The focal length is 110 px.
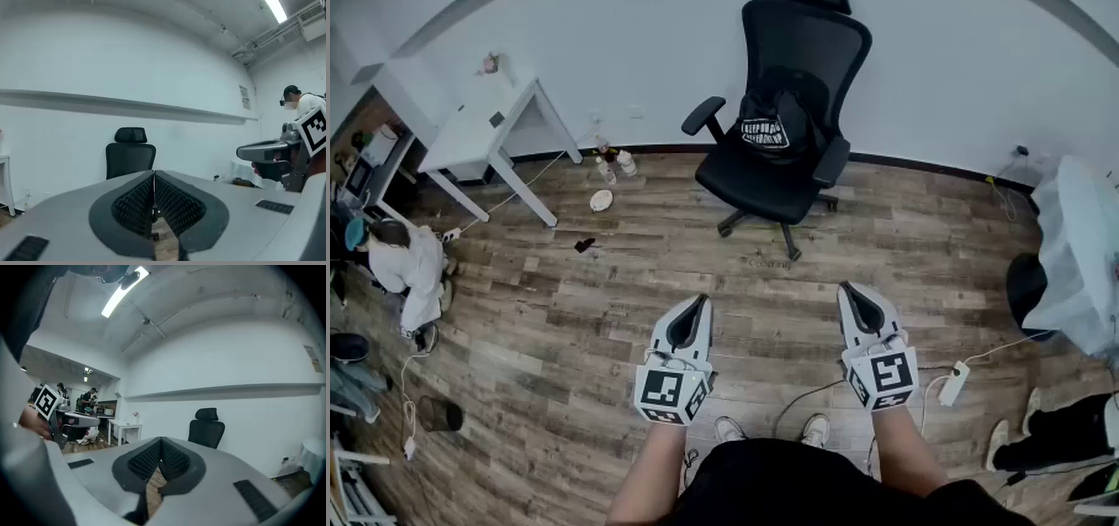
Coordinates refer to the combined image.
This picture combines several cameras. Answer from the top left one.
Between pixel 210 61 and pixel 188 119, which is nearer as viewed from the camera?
pixel 188 119

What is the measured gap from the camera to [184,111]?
1.59 m

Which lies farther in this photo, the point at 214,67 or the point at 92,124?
the point at 214,67

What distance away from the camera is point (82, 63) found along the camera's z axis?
89.0 cm

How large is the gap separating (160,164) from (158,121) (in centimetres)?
52.1

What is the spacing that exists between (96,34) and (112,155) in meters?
1.46

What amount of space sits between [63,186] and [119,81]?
49.17 inches

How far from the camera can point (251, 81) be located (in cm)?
258.8

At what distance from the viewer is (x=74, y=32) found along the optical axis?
0.82 meters

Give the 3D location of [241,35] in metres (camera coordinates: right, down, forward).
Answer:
(1.709, -1.919, 1.666)

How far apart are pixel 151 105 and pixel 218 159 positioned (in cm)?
141.8

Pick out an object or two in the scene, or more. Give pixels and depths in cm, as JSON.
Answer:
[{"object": "chair", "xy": [130, 154], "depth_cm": 108.8}]

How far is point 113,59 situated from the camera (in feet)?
3.43

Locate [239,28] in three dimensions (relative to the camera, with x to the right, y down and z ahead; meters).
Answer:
(1.603, -1.943, 1.533)

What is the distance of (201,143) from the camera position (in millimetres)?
1673

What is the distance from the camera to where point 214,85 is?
1739 millimetres

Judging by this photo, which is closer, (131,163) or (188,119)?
(131,163)

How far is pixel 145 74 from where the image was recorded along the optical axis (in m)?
1.21
